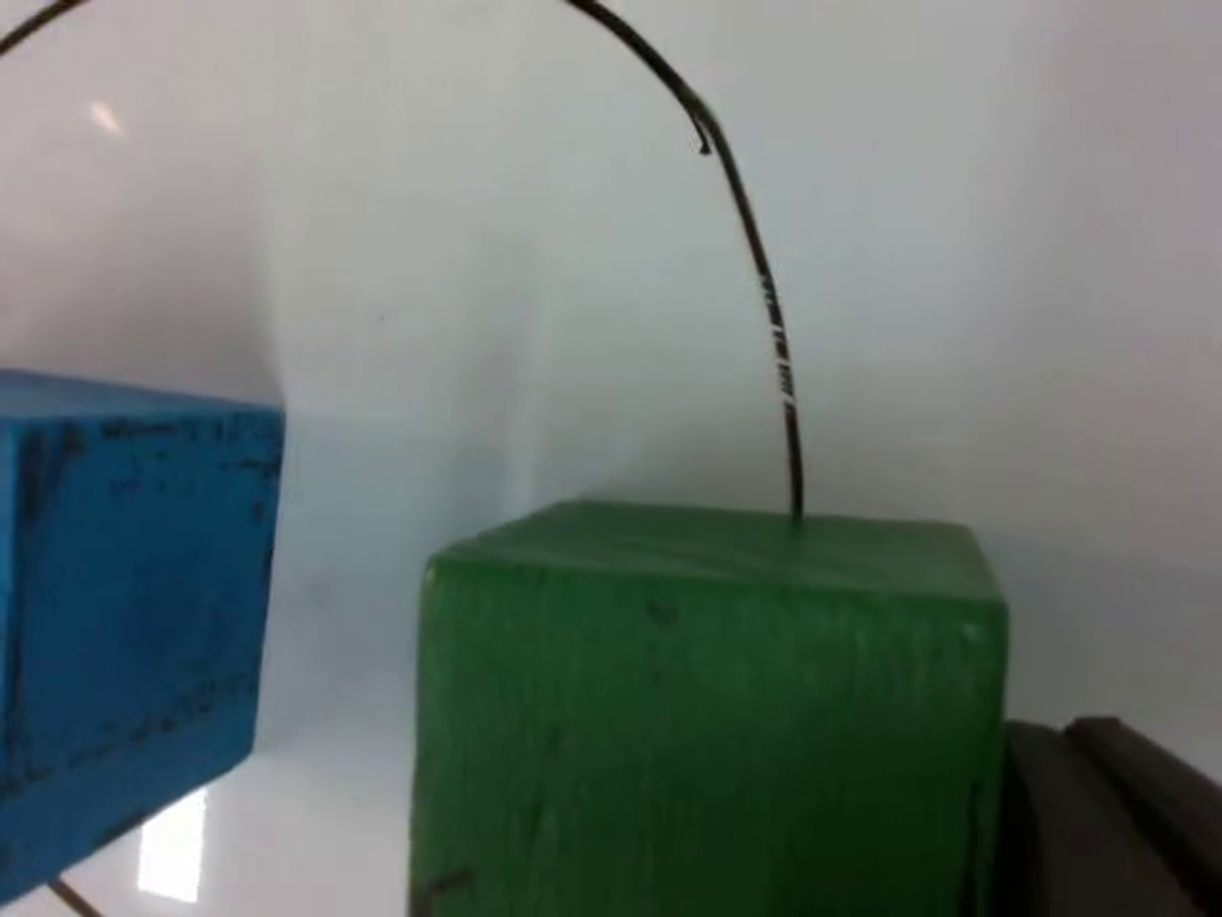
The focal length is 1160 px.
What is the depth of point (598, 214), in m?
0.149
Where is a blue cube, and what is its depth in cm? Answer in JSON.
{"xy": [138, 495], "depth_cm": 13.0}
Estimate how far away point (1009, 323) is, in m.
0.138
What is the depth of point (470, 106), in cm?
15.2
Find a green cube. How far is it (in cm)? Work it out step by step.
Location: (694, 711)
Opposite edges: (419, 709), (1001, 709)
Apparent span = 1001 - 419 = 582 px
Physical span ~ 5.2 cm
Depth = focal length * physical span / apparent span = 1160 * 5.2 / 582 = 10.4 cm
